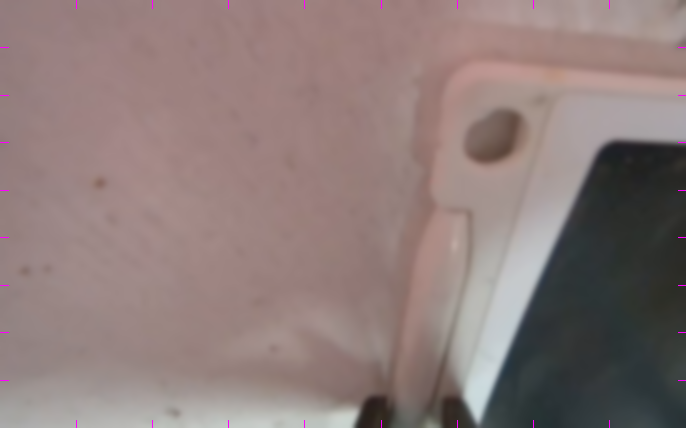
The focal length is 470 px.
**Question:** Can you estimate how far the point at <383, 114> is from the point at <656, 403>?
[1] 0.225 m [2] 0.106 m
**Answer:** 2

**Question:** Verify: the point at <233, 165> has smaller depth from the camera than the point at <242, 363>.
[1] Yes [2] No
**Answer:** 1

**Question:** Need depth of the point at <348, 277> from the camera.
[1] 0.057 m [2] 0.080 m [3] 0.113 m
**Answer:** 2

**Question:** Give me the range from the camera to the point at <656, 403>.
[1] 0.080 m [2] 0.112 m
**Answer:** 2

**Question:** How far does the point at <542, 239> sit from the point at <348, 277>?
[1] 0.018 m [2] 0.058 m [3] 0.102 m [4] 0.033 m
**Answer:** 4

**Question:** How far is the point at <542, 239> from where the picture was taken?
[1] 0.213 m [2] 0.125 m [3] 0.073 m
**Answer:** 3

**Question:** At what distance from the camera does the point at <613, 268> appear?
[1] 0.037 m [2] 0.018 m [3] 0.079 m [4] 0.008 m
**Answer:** 3

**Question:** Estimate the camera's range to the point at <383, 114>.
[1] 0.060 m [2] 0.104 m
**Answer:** 1

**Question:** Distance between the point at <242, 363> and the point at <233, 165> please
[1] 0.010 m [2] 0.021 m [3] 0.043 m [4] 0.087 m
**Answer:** 3

